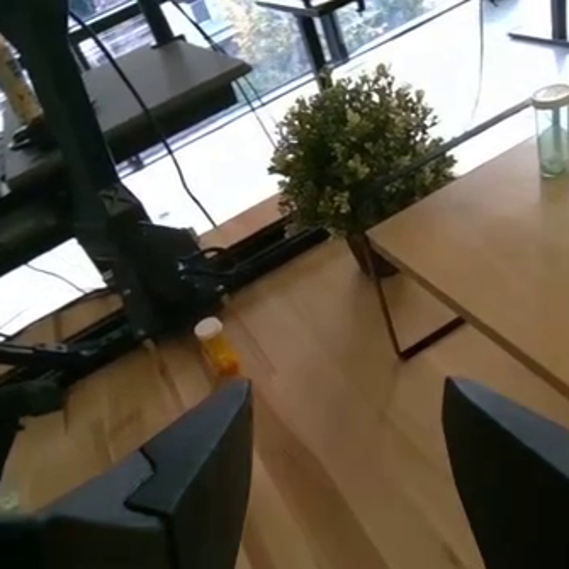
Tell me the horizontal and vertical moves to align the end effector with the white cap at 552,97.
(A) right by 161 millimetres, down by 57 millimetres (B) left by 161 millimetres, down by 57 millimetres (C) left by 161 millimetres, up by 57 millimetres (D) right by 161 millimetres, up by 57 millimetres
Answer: D
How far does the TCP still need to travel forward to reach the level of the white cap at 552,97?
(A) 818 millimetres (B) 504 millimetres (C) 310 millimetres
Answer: C
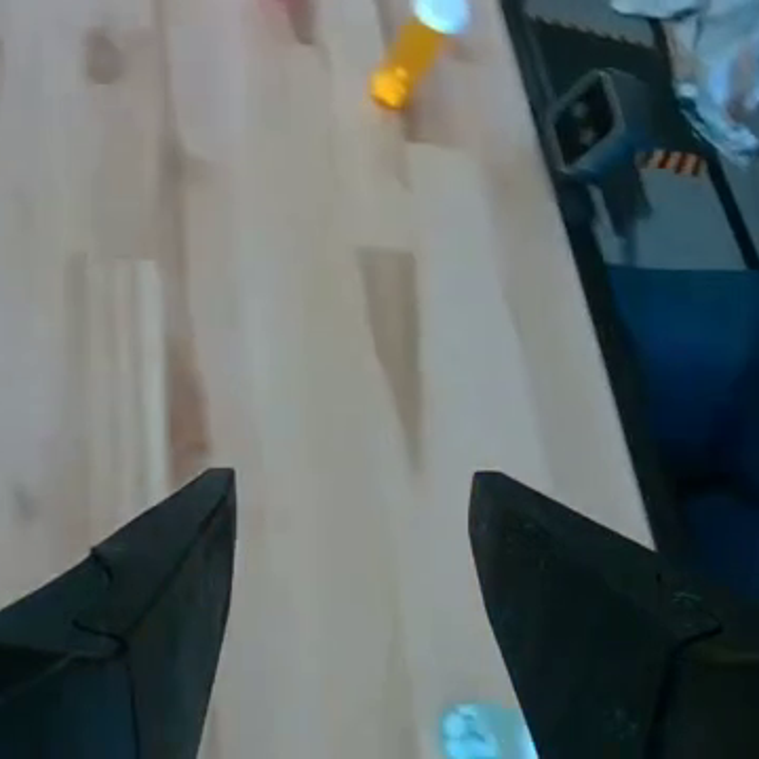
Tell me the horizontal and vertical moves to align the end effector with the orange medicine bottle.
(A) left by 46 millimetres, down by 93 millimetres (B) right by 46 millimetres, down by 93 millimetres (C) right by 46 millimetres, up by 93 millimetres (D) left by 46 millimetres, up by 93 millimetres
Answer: C
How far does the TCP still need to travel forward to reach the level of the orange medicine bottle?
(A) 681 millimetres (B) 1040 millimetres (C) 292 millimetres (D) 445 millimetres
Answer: C
